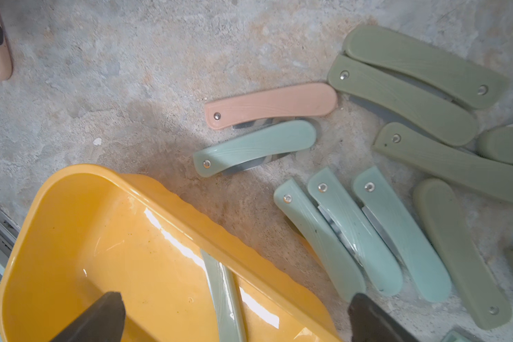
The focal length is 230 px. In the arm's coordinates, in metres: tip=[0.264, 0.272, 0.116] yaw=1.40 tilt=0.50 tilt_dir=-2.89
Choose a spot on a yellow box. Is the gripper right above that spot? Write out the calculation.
Yellow box: at (72, 236)
Going straight down, the gripper lands at: (261, 231)
Gap right in the picture: about -0.161 m
Gap up in the picture: about -0.007 m
Picture right, in the arm's axes = (cos(yaw), sin(yaw)) = (cos(1.40), sin(1.40)) = (0.170, 0.985)
Picture up, in the arm's axes = (-sin(yaw), cos(yaw)) = (-0.985, 0.170)
Move = gap right * picture right + gap up * picture up = -0.161 * (0.170, 0.985) + (-0.007) * (-0.985, 0.170) = (-0.020, -0.160) m
Target = tip + move = (0.264, 0.272) + (-0.020, -0.160) = (0.244, 0.112) m
Length of the move = sqrt((-0.020)^2 + (-0.160)^2) = 0.161 m
Lined up (within 0.02 m)? 0.161 >= 0.02, so no
